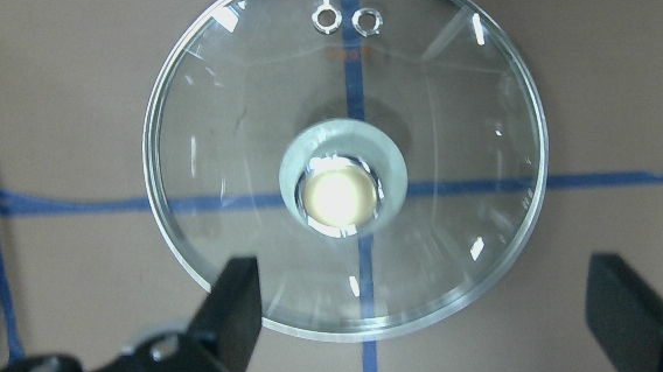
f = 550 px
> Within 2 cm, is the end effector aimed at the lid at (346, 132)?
No.
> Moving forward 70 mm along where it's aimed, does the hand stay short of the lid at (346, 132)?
Yes.
